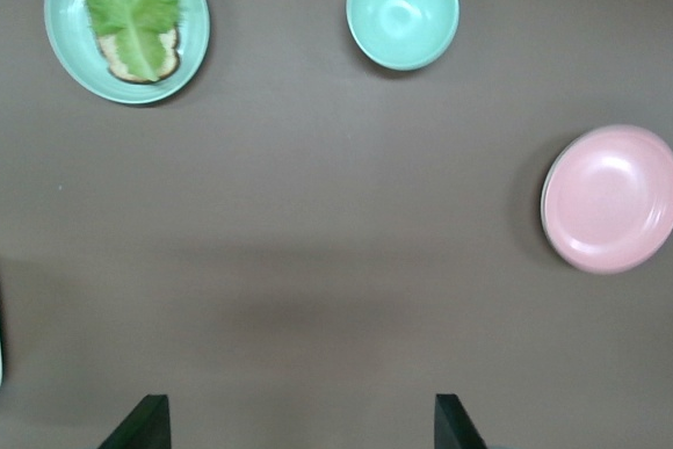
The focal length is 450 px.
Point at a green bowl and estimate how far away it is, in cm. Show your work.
Position in the image: (400, 8)
Endpoints: (346, 11), (458, 11)
Span in the image = 458 - 346 = 112 px
True span ~ 13.6 cm
Depth = focal length * true span / span in the image = 450 * 13.6 / 112 = 54.6 cm
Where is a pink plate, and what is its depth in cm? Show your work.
Position in the image: (613, 197)
Endpoints: (558, 252), (666, 144)
Span in the image = sqrt((666 - 558)**2 + (252 - 144)**2) = 153 px
True span ~ 20.3 cm
Depth = focal length * true span / span in the image = 450 * 20.3 / 153 = 59.7 cm
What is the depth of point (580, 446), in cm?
72.0
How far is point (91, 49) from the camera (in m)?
0.58
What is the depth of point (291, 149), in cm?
61.7
